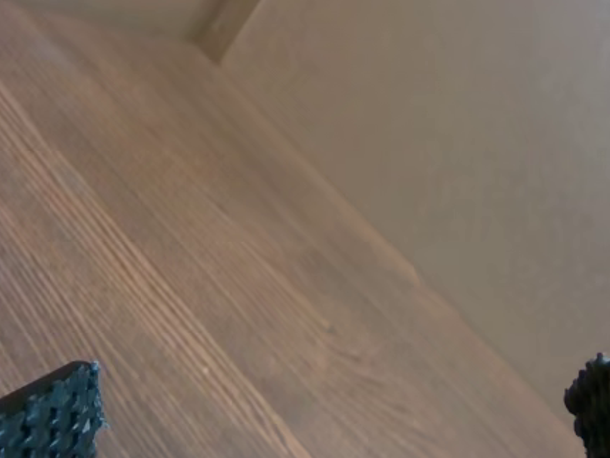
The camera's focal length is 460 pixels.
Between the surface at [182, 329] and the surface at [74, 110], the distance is 9.3 inches.
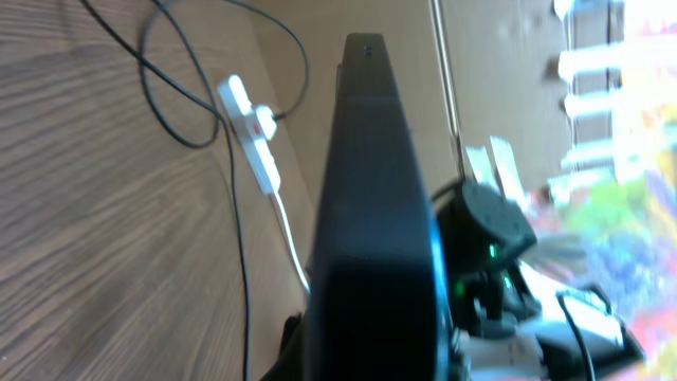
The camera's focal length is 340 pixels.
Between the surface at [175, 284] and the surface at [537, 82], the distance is 36.7 inches.
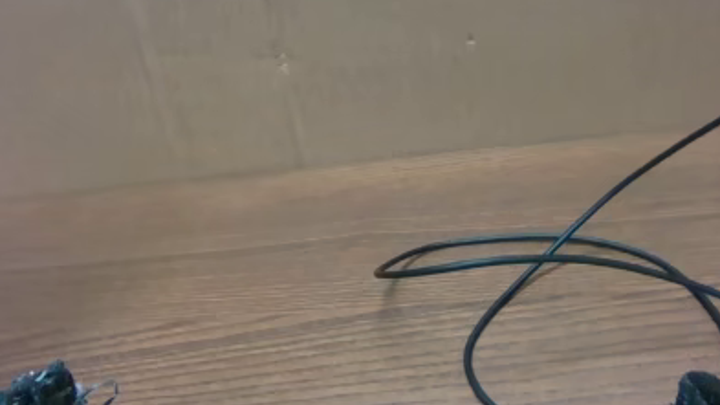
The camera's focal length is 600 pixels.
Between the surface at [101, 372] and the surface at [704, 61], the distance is 22.7 inches.
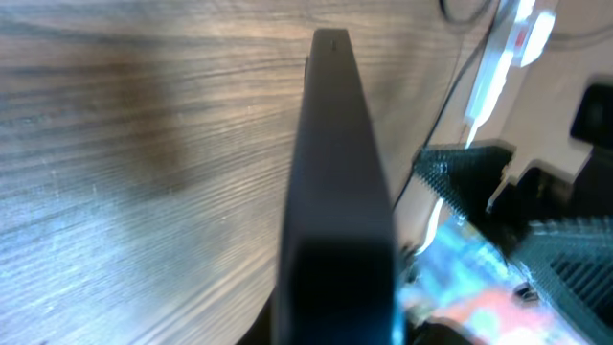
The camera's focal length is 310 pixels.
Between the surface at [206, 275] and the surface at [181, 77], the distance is 5.2 inches.
